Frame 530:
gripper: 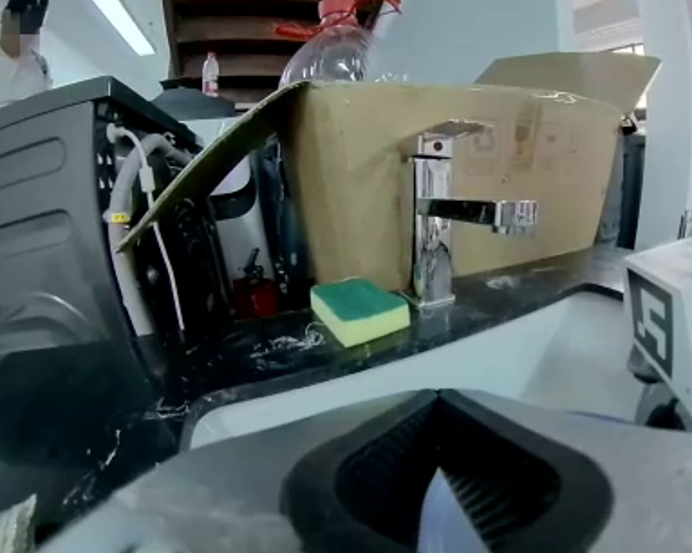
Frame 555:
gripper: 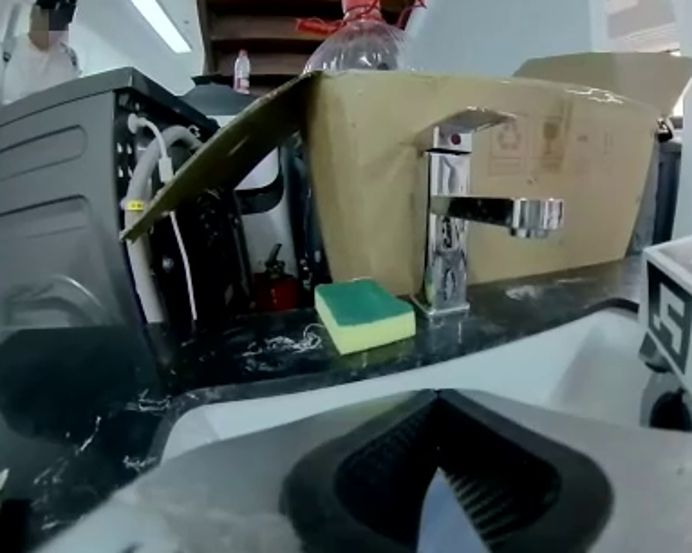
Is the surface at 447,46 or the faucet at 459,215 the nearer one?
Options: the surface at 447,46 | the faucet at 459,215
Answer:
the faucet at 459,215
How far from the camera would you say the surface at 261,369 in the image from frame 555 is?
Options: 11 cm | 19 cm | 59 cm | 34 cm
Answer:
19 cm
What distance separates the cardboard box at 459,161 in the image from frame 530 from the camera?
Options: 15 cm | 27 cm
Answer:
27 cm
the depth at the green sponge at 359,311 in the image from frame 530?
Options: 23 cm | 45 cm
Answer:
23 cm
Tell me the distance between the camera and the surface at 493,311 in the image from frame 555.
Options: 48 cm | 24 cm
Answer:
24 cm
